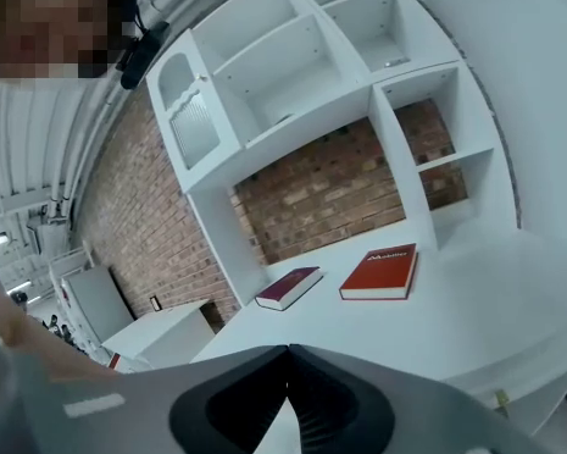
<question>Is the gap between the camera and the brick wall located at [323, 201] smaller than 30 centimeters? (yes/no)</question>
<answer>No.</answer>
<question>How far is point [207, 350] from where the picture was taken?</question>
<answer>0.447 meters.</answer>
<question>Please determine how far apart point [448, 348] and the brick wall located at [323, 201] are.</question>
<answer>0.684 meters.</answer>
